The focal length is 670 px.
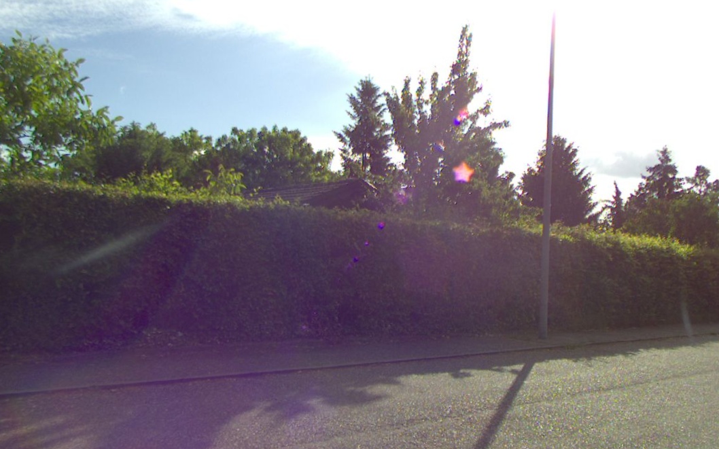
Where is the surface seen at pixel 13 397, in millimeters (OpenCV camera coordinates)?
(-3252, 1558, 6067)

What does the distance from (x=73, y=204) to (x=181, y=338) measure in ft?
7.46

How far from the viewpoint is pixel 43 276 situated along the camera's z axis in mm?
8045

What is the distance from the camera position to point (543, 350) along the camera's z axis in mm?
11769

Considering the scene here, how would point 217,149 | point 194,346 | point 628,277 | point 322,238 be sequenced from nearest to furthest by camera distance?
point 194,346
point 322,238
point 628,277
point 217,149

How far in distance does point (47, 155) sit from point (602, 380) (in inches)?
329

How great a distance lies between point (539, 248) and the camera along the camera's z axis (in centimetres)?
1485

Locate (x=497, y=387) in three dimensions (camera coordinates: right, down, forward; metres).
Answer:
(1.64, 1.86, 7.97)

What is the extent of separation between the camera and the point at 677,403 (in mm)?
7740

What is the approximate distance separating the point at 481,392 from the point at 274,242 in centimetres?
406

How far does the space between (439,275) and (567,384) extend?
4547 millimetres

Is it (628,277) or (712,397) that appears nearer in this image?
(712,397)

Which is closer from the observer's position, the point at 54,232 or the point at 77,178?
the point at 54,232

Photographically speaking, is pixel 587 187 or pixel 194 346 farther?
pixel 587 187

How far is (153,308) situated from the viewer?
9026 millimetres

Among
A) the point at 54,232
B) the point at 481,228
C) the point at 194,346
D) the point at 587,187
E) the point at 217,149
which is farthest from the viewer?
the point at 587,187

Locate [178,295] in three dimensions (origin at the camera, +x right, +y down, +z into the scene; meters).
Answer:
(-2.50, 0.95, 9.15)

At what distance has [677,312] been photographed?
19564mm

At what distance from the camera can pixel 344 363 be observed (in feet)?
29.2

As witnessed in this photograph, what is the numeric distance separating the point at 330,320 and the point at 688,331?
10.0m

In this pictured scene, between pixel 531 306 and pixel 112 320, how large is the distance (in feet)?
30.9

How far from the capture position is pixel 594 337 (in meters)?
13.7

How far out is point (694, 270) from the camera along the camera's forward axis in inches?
801
